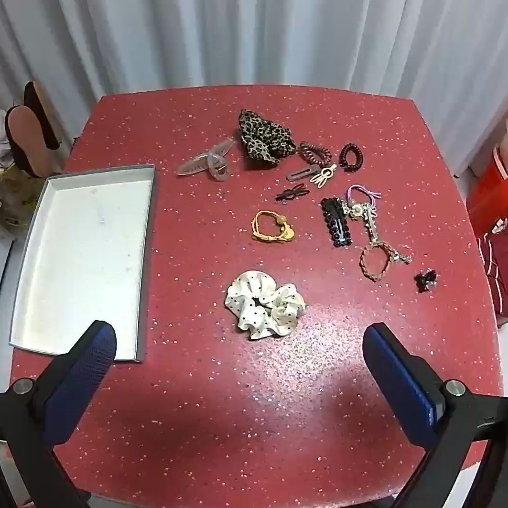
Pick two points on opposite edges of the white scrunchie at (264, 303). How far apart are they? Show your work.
Physical size ≈ 7.7 cm
Edges: (250, 338), (274, 279)
Apparent size = √((274 − 250)² + (338 − 279)²) = 64 px
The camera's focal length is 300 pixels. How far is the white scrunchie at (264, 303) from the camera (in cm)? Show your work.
Depth = focal length × physical size / apparent size = 300 × 7.7 / 64 = 36.1 cm
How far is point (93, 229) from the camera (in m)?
0.418
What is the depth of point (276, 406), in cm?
30.5
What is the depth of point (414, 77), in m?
0.663
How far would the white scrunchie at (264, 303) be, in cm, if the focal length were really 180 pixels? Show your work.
Depth = focal length × physical size / apparent size = 180 × 7.7 / 64 = 21.7 cm
